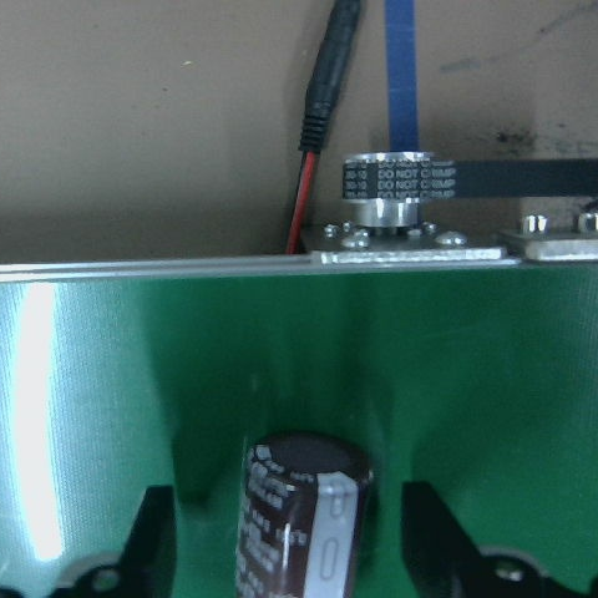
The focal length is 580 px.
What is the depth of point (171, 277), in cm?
14.4
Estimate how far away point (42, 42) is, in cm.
19.8
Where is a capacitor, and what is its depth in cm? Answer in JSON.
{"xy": [305, 525], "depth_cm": 13.2}
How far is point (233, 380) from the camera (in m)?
0.15
